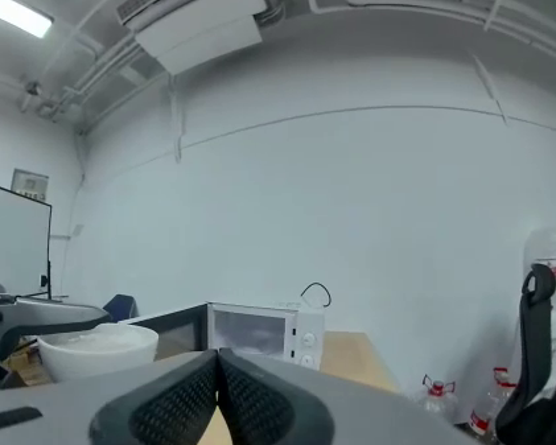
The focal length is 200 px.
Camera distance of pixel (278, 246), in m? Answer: I'd say 1.182 m.
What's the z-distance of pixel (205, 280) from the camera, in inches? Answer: Its depth is about 48.3 in.
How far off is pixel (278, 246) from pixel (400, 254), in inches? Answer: About 27.0 in, straight-line.
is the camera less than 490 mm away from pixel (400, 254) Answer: no
